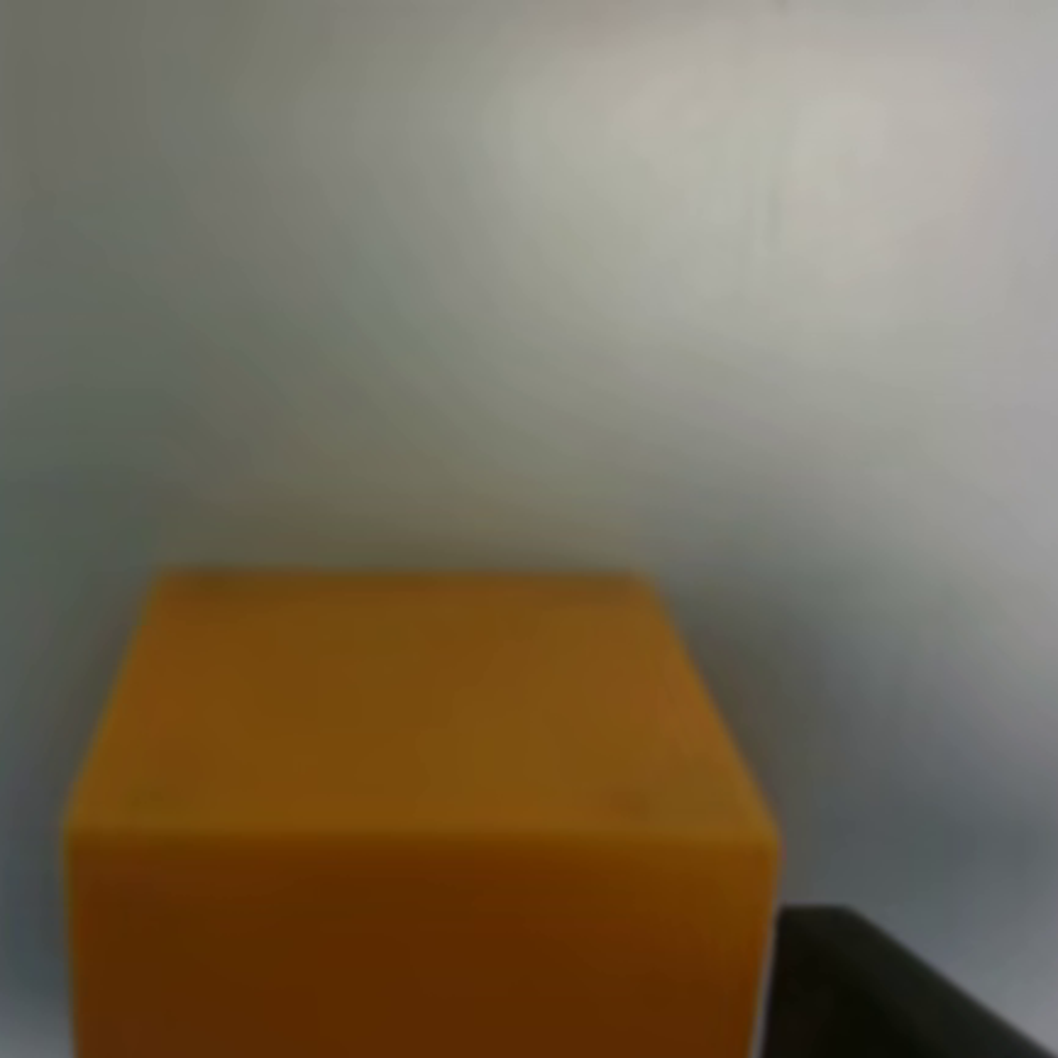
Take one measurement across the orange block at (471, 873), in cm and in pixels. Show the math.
Real size ≈ 4.3 cm
Endpoints: (67, 873), (773, 873)
Size in the image = 773 - 67 = 706 px
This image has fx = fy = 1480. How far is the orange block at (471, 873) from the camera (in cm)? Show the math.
Depth = focal length · real size / size in the image = 1480 · 4.3 / 706 = 9.0 cm
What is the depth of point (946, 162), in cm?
10.9
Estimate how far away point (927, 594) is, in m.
0.12
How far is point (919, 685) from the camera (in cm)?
12.6
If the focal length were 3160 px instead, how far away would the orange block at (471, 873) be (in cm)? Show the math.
Depth = focal length · real size / size in the image = 3160 · 4.3 / 706 = 19.2 cm
